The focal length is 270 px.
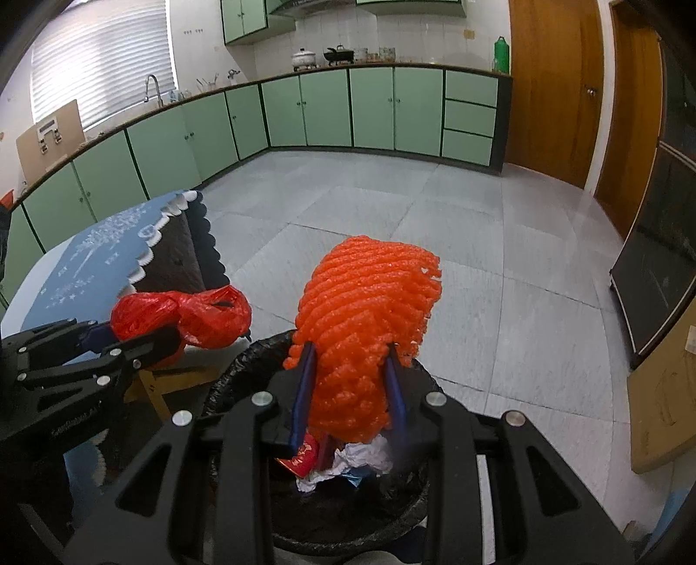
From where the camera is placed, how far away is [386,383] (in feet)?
0.293

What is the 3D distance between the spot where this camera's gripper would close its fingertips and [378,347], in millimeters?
39

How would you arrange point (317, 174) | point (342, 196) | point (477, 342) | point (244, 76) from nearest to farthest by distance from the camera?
point (477, 342) < point (342, 196) < point (317, 174) < point (244, 76)

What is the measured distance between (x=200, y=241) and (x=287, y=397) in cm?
52.2

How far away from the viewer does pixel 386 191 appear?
140.7 centimetres

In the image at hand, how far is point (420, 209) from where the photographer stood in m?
1.244

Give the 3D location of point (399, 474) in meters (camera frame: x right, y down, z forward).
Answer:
(0.076, 0.292, 0.327)

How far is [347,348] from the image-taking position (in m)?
0.095

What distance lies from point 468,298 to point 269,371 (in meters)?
0.668

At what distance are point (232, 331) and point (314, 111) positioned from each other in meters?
2.291

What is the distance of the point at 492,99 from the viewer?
123.2 cm

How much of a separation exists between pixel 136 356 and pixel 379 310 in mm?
120

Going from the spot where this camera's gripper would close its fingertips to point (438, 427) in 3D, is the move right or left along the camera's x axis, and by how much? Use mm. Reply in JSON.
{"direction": "right", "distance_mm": 24}

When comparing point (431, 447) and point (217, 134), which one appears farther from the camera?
point (217, 134)

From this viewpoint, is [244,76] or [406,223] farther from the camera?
[244,76]

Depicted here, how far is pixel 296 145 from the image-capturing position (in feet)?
7.184

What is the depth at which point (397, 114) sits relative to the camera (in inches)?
63.90

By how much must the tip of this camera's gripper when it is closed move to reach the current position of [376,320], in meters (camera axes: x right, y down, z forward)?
(0.009, -0.023, -0.030)

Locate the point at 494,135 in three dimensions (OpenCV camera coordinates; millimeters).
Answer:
(976, -1007, 1397)

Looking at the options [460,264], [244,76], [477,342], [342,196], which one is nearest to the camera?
[477,342]

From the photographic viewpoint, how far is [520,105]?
145.9 centimetres

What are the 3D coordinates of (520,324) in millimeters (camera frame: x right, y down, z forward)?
(542, 127, 714)

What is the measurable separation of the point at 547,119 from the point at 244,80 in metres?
2.986

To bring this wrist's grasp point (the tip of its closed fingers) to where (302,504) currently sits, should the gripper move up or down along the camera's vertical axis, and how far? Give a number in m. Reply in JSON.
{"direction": "down", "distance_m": 0.332}

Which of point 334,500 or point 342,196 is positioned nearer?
point 334,500

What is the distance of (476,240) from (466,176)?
77.8 centimetres

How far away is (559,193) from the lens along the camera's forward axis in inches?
56.50
